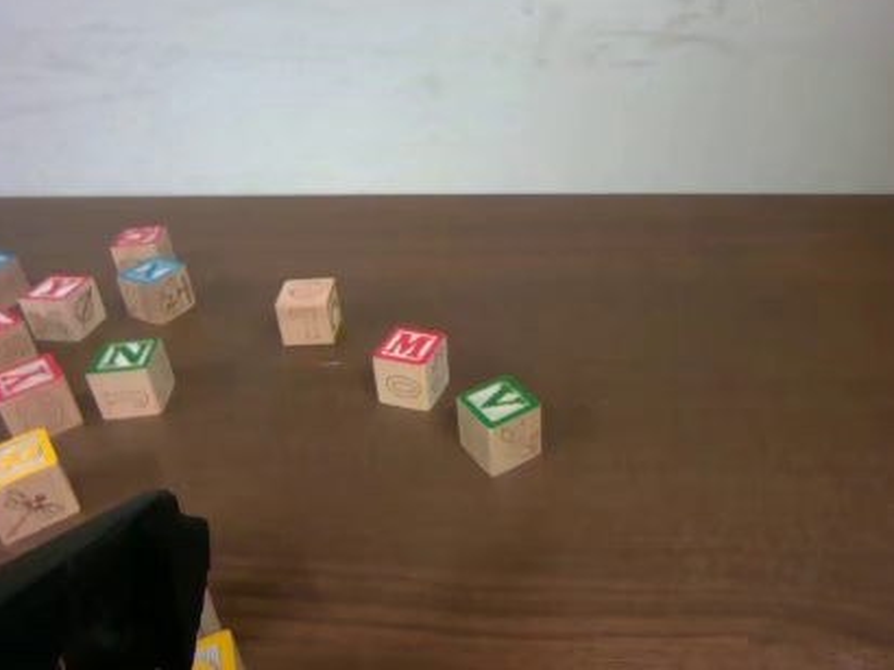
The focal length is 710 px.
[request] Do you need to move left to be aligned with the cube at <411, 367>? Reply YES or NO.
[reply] YES
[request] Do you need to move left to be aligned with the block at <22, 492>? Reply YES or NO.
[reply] YES
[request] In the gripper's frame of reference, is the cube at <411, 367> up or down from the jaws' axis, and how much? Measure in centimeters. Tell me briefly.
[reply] It's 12.4 cm down.
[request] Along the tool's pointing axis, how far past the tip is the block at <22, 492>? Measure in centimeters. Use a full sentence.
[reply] The forward distance from the fingertips along the gripper's axis to the block at <22, 492> is 16.2 cm.
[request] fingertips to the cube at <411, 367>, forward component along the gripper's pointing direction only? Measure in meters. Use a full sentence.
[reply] The cube at <411, 367> lies ahead of the gripper tips, along the gripper axis, by 0.240 m.
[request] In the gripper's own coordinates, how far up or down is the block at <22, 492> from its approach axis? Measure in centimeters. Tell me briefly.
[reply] You'd move 13.9 cm down.
